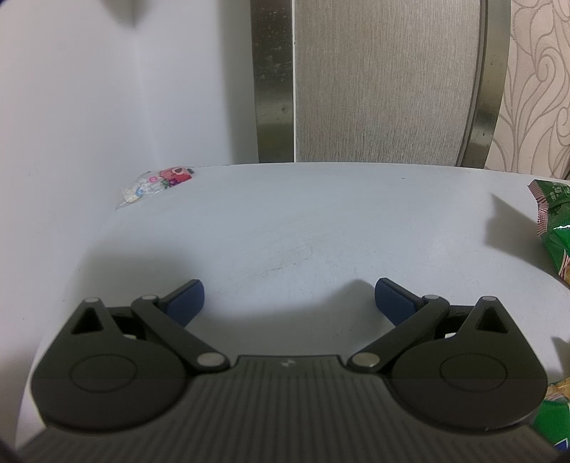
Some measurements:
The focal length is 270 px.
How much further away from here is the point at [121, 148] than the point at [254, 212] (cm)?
10.5
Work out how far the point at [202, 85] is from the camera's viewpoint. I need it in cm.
35.3
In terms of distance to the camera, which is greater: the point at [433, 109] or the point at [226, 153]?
point at [226, 153]
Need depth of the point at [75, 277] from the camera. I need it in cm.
15.1
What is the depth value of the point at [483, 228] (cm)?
19.9
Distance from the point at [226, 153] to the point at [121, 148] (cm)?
17.6
